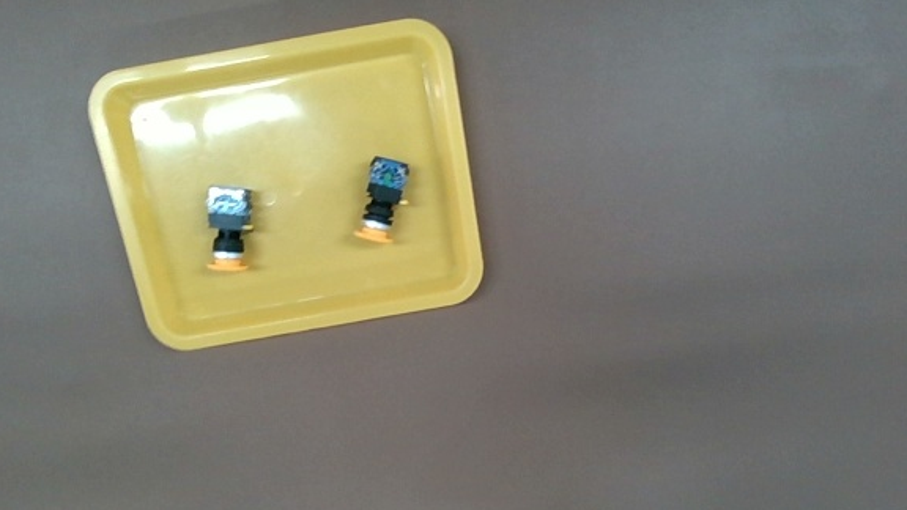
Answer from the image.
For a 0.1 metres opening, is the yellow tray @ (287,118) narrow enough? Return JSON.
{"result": false}
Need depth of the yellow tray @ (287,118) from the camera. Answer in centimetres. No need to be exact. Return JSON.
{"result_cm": 58}
